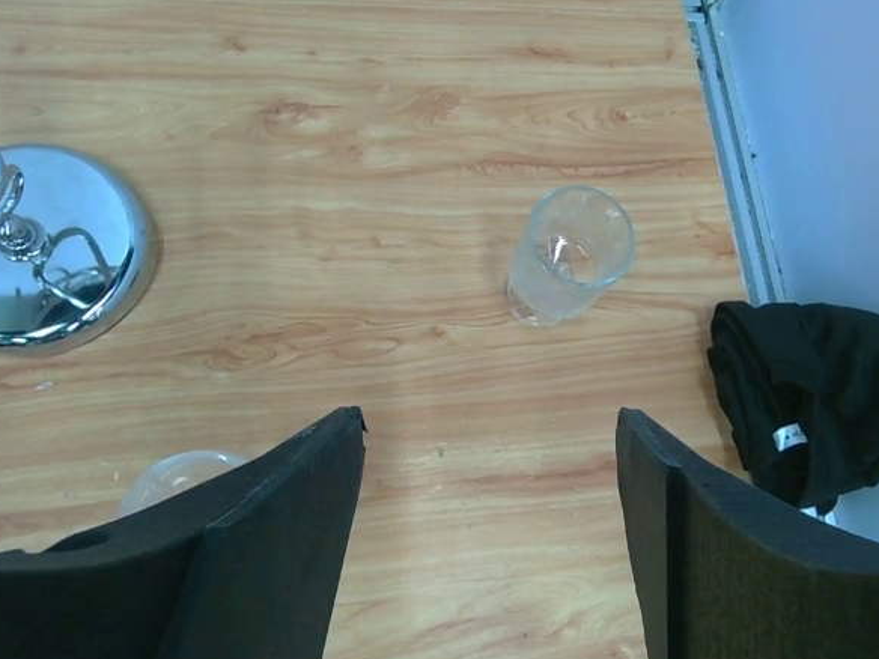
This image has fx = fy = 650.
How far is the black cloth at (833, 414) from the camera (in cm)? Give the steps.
Physical size ≈ 15.1 cm
Edges: (775, 303), (872, 487)
Apparent size = √((872 − 775)² + (487 − 303)²) = 208 px
Distance from the camera = focal length × physical size ÷ apparent size = 650 × 15.1 ÷ 208 = 47.2 cm
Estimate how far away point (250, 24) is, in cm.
50.9
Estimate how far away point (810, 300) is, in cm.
57.1
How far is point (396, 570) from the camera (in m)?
0.431
